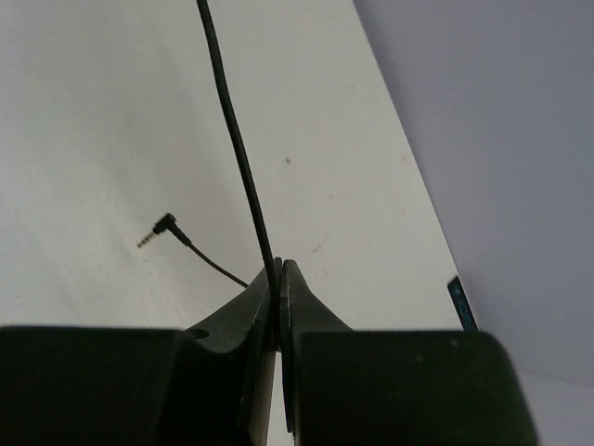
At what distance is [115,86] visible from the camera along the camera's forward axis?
0.345 m

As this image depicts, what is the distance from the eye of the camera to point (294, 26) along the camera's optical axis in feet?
1.524

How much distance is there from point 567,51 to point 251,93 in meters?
0.337

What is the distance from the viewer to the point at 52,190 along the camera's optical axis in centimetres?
31.0

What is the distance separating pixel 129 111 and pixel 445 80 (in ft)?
1.285

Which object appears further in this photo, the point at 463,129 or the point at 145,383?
the point at 463,129

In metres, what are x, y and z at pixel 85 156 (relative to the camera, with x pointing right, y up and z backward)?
(-0.191, 0.065, -0.326)

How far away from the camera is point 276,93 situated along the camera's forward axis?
440 mm

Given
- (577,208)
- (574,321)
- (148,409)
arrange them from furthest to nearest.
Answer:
(574,321) > (577,208) > (148,409)

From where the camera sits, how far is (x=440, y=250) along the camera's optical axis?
1.874 feet

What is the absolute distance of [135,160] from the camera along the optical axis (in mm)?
348

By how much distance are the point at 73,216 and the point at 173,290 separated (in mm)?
110

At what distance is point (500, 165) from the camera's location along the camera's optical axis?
47.1cm

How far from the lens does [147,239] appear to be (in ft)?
1.137

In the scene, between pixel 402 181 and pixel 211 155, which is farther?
pixel 402 181

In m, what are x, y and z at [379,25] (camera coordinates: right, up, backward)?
(0.118, 0.293, -0.521)

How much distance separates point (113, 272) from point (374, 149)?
36.8 centimetres

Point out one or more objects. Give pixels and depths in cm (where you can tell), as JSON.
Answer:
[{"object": "plug", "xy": [153, 233], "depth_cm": 35.0}, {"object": "blue label", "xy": [460, 299], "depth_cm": 58.8}, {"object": "cord", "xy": [232, 130]}]
